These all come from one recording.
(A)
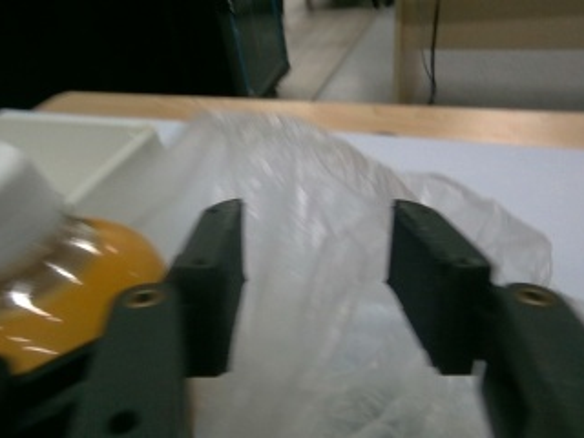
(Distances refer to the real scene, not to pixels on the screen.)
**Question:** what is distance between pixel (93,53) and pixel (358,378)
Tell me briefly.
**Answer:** ~1.52 m

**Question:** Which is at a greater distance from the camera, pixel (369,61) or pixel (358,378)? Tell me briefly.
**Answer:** Pixel (369,61) is deeper.

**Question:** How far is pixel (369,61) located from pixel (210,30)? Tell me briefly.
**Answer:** Somewhere around 1.10 m.

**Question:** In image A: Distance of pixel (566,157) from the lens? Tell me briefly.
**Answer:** Estimated at 0.31 m.

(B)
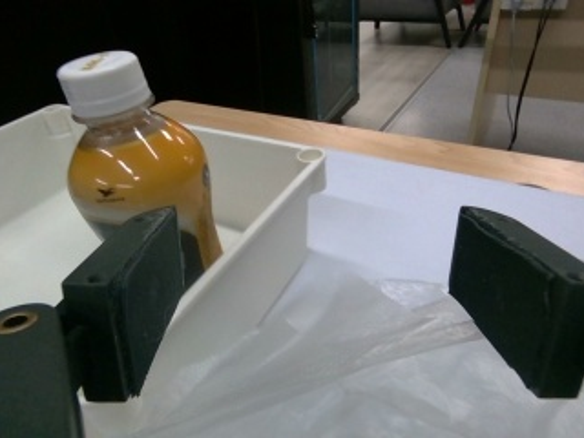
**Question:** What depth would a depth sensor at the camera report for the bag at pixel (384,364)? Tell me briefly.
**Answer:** Roughly 0.22 m from the viewpoint.

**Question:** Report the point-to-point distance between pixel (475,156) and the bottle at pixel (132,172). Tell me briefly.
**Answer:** 0.37 m

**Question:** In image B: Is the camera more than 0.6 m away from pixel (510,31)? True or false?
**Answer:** True.

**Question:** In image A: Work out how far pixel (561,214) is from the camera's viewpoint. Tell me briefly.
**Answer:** The camera is 0.27 m from pixel (561,214).

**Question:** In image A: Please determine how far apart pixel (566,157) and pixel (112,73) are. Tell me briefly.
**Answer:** Straight line: 1.49 m.

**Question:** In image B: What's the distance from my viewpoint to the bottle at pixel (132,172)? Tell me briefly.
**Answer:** Estimated at 0.16 m.

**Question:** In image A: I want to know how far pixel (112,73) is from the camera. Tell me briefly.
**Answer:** Somewhere near 1.42 m.

